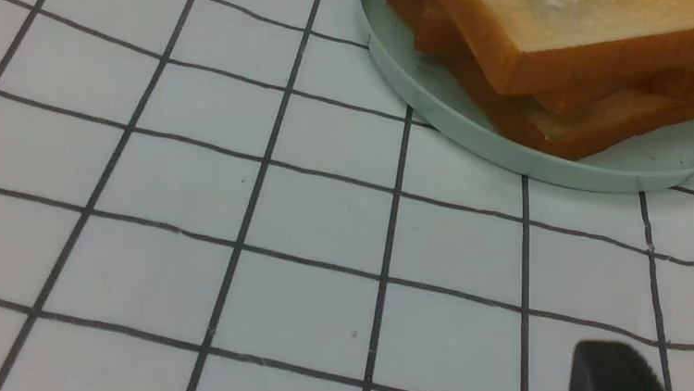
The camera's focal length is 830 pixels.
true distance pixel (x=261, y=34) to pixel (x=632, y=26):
14.4 centimeters
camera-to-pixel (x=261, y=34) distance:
33.9 centimeters
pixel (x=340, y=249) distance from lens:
27.4 centimeters
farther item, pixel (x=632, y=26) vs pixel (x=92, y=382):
pixel (x=632, y=26)
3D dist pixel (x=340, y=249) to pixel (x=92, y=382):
8.7 centimeters
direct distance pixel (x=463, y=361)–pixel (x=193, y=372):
8.0 centimeters
